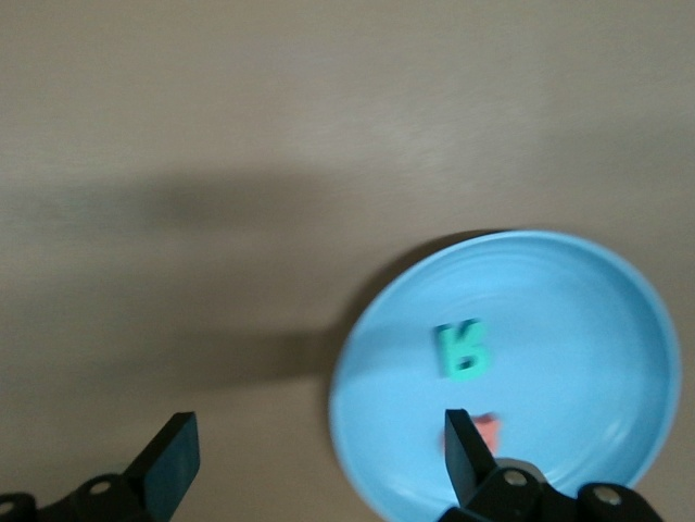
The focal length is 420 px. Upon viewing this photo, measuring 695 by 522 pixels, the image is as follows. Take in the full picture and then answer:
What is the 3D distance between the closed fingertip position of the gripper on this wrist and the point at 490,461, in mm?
70

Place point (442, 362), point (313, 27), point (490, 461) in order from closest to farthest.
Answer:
point (490, 461), point (313, 27), point (442, 362)

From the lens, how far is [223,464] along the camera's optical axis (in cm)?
26.0

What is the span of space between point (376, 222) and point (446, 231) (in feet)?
0.134

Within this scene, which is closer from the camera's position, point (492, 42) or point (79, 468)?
point (492, 42)

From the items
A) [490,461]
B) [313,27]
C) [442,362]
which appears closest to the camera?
[490,461]

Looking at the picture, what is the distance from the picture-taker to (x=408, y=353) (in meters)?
0.248

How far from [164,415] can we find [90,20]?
0.219 meters

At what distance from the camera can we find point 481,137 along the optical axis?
23.1cm

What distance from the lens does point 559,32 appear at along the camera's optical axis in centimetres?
22.3

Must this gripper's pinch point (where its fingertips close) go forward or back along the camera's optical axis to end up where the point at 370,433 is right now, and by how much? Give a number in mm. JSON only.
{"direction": "forward", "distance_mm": 86}

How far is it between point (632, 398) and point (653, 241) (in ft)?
0.313

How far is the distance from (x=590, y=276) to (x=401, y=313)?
109mm

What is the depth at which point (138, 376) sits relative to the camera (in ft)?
0.807

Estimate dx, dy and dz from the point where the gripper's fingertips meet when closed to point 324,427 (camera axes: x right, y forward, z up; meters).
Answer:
(-0.005, 0.095, -0.042)

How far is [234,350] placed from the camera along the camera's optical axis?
0.808 ft

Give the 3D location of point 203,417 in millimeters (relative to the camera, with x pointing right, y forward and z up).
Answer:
(-89, 253, -93)

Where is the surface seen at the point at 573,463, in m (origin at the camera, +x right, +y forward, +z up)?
(0.142, 0.264, -0.128)

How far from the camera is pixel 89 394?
24.6 centimetres

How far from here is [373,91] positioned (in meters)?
0.223

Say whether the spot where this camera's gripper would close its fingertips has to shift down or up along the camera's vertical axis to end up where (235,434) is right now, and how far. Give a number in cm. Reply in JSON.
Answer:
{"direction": "down", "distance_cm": 4.5}

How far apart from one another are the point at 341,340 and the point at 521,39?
0.633ft

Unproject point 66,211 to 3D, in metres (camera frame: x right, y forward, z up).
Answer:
(-0.154, 0.226, 0.028)

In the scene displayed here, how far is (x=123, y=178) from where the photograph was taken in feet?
0.736

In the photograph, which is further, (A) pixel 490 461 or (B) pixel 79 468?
(B) pixel 79 468

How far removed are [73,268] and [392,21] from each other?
0.717ft

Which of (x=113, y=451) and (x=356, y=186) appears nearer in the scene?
(x=356, y=186)
